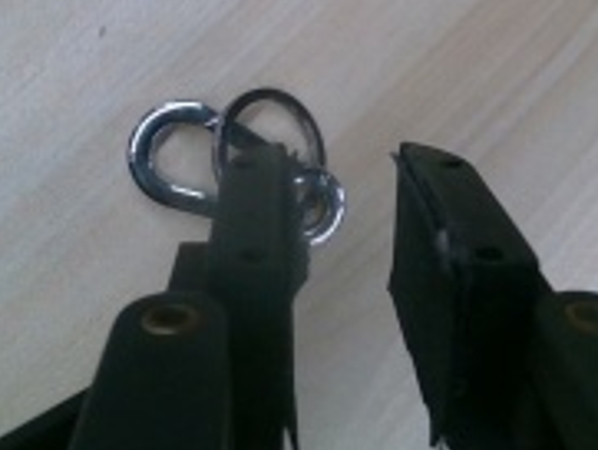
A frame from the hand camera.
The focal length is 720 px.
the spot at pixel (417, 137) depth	16.7 centimetres
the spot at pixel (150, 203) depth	15.5 centimetres
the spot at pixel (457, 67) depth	16.8 centimetres
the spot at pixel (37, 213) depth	15.1 centimetres
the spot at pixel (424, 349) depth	9.3 centimetres
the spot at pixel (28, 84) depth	14.8 centimetres
